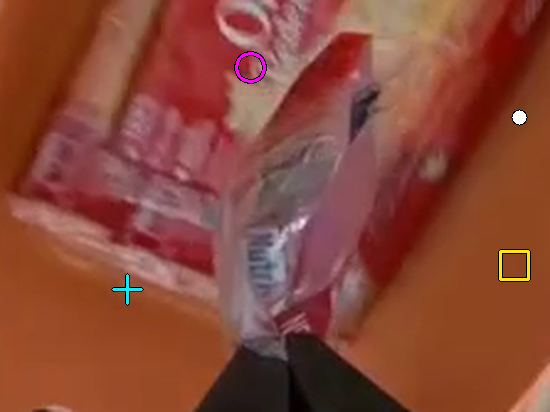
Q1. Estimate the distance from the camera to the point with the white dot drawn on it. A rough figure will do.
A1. approximately 30 centimetres

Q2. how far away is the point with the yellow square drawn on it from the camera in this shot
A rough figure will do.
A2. approximately 26 centimetres

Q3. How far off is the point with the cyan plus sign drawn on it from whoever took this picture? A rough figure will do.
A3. approximately 34 centimetres

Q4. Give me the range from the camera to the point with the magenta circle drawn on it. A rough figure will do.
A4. approximately 30 centimetres

